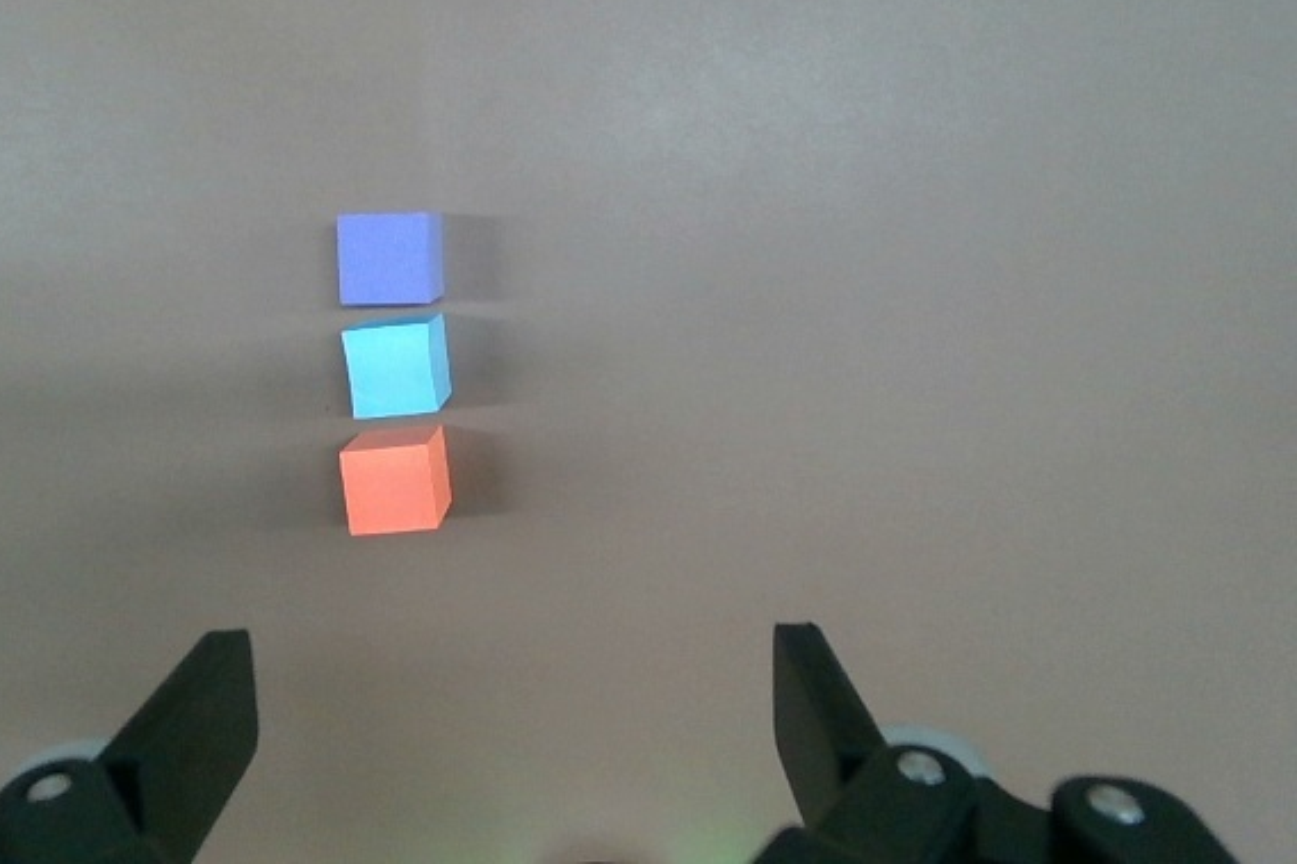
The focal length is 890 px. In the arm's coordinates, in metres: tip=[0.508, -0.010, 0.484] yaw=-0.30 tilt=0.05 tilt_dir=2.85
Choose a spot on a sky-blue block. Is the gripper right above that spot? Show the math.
Sky-blue block: pixel (397, 363)
Spot straight below the gripper: (586, 324)
Offset right in the picture ≈ -0.125 m
Offset up in the picture ≈ -0.018 m
Picture right, in the arm's axes = (cos(yaw), sin(yaw)) = (cos(-0.30), sin(-0.30)) = (0.955, -0.296)
Picture up, in the arm's axes = (-sin(yaw), cos(yaw)) = (0.296, 0.955)
Move = offset right × picture right + offset up × picture up = -0.125 × (0.955, -0.296) + (-0.018) × (0.296, 0.955) = (-0.125, 0.020) m
Goal = tip + move = (0.508, -0.010) + (-0.125, 0.020) = (0.383, 0.010) m
Distance to move = √((-0.125)² + 0.020²) = 0.127 m
Lined up (within 0.02 m)? 0.127 ≥ 0.02, so no
